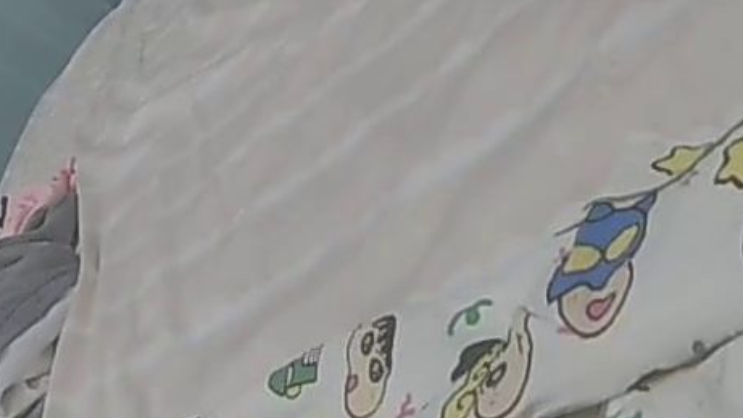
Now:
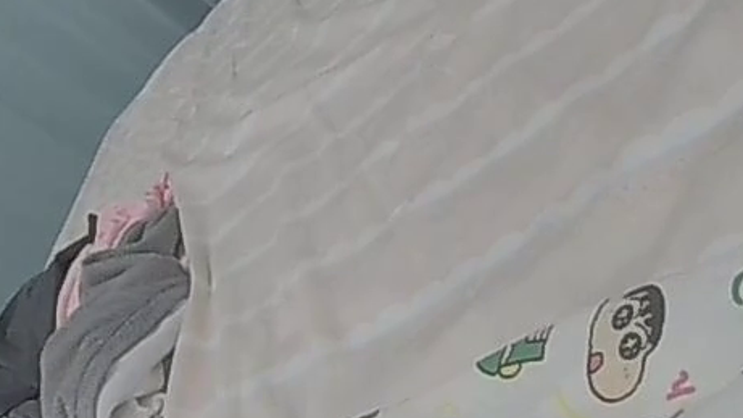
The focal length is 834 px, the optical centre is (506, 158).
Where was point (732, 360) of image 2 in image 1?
[440, 391]
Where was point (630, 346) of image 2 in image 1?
[375, 370]
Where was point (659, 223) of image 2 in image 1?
[419, 252]
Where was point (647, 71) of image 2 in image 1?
[437, 99]
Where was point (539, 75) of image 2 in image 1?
[360, 92]
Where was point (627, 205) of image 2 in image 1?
[399, 230]
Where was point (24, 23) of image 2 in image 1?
out of view
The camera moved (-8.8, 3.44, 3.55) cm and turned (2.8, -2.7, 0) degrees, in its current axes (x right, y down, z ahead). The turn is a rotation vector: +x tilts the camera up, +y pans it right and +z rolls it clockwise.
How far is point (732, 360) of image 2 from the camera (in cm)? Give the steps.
Same point in image 1: (440, 391)
Lens distortion: too large to triangulate
Estimated depth: about 27.6 cm
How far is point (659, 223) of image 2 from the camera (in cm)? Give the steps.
Same point in image 1: (419, 252)
Lens distortion: small
Corrected for the turn = (419, 252) rotated by (-2.8, 2.7, 0) degrees = (458, 293)
Parallax in x = 458 - 659 = -201 px
Pixels from centre = 458 - 506 = -48 px
Depth = (focal length * move right - pixels from centre * move ahead) / parallax = (834 * (-8.8) - (-48) * 3.55) / (-201) = (-7339.2 - (-170.4)) / (-201) = -7168.8 / (-201) = 35.7 cm
